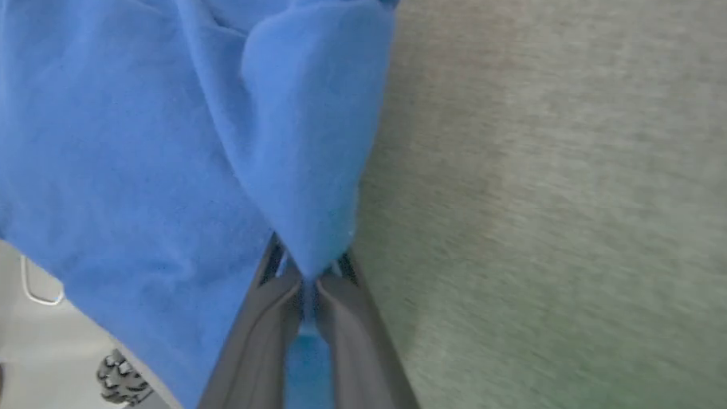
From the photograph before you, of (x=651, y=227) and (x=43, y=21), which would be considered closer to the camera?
(x=651, y=227)

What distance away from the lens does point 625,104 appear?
3.90 inches

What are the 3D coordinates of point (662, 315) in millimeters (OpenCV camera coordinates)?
(65, 24, 95)

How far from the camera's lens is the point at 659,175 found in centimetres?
9.6

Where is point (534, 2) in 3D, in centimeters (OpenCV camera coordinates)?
(4.6, -5.5, 10.8)

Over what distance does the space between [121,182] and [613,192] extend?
0.14 metres

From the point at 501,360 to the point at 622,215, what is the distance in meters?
0.05

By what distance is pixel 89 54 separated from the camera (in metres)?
0.12

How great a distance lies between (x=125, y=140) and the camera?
0.382ft

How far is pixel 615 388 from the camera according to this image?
0.325 ft

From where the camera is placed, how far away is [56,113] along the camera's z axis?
0.12 m

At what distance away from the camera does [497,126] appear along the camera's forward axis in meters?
0.11

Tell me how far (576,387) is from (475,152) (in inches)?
2.43

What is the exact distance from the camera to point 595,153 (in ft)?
0.33

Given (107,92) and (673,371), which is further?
(107,92)

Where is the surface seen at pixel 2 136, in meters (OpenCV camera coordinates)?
(-0.138, -0.025, 0.131)

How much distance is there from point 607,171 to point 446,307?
53mm

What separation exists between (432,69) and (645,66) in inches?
2.00

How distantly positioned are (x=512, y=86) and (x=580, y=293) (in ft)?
0.18

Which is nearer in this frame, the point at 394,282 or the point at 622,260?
the point at 622,260

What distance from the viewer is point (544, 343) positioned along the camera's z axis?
10.5cm
